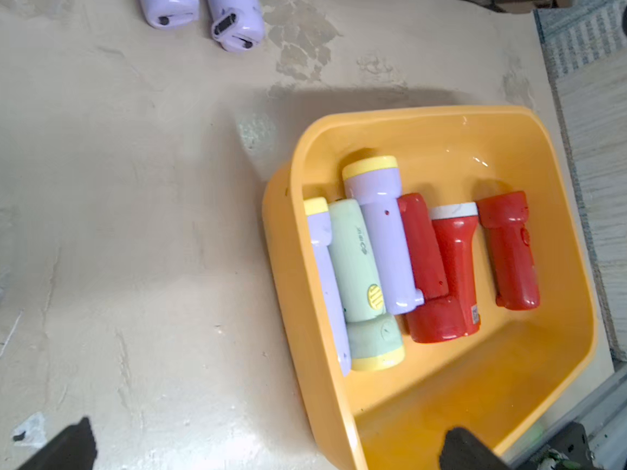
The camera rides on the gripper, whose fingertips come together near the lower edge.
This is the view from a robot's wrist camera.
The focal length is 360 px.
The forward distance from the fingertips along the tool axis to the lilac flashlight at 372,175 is 21.7 cm.
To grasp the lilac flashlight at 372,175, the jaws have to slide right.
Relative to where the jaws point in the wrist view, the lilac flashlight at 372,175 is 0.2 cm up.
